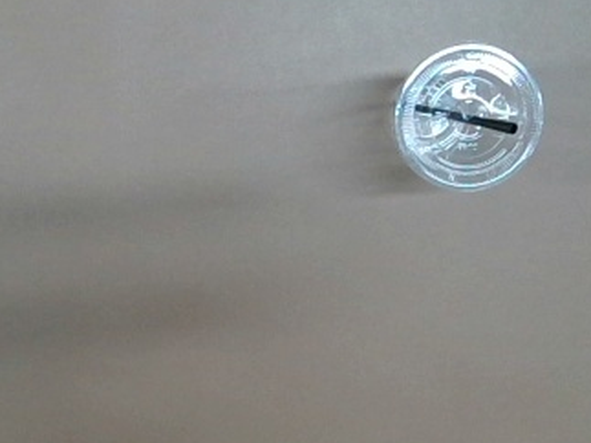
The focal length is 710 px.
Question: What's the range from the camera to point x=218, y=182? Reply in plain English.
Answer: Estimated at 61.9 centimeters.

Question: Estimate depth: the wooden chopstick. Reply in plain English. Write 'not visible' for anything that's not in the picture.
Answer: not visible

